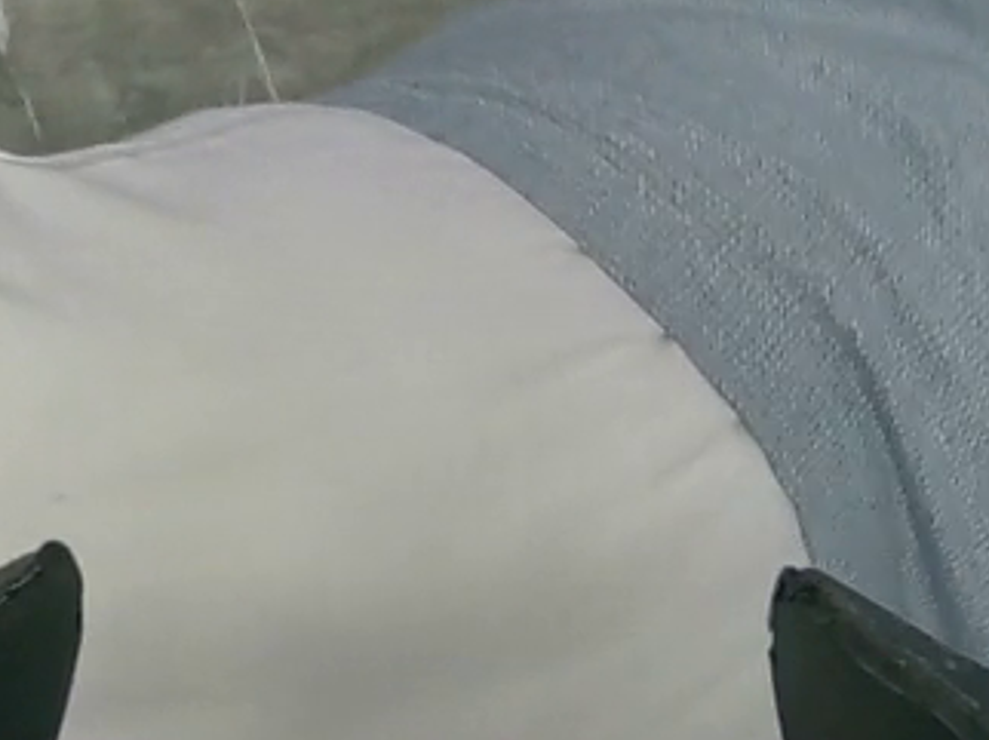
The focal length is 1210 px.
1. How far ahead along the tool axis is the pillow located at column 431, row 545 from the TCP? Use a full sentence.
The pillow located at column 431, row 545 lies ahead of the gripper tips, along the gripper axis, by 68 mm.
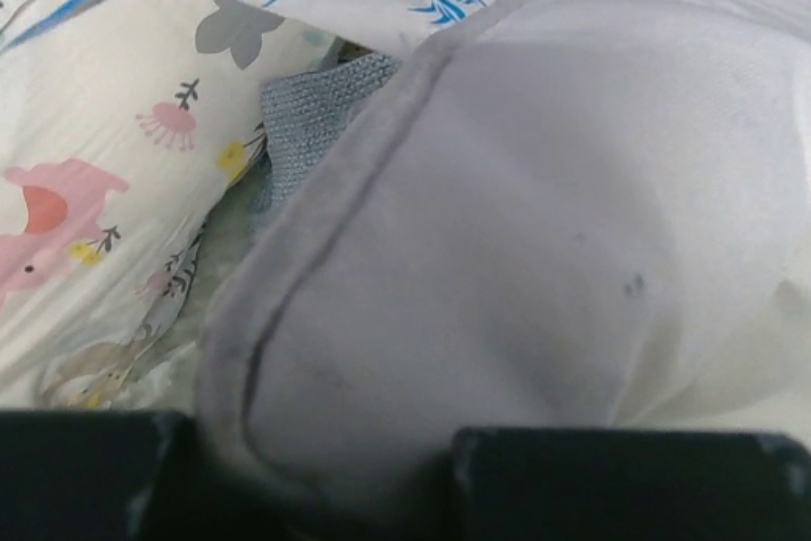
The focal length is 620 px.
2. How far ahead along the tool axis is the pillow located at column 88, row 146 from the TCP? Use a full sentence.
The pillow located at column 88, row 146 lies ahead of the gripper tips, along the gripper axis, by 86 mm.
